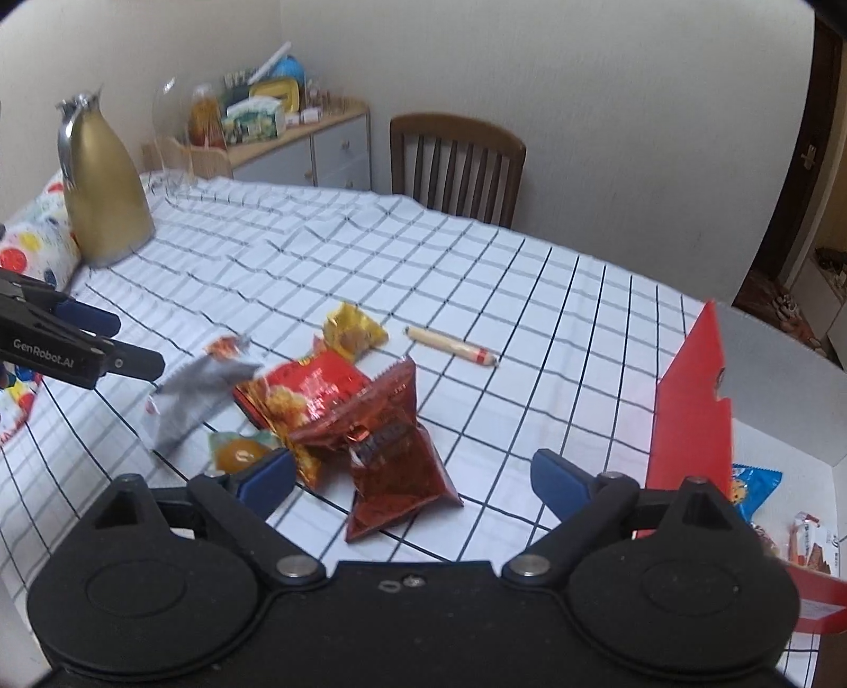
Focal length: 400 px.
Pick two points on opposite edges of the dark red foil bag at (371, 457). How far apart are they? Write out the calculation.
Physical size ≈ 8.0 cm
Opposite edges: (351, 398), (393, 521)
Size in pixels = √((393 - 351)² + (521 - 398)²) = 130 px
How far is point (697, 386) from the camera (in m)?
0.23
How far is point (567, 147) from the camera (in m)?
0.94
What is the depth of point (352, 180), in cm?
114.4
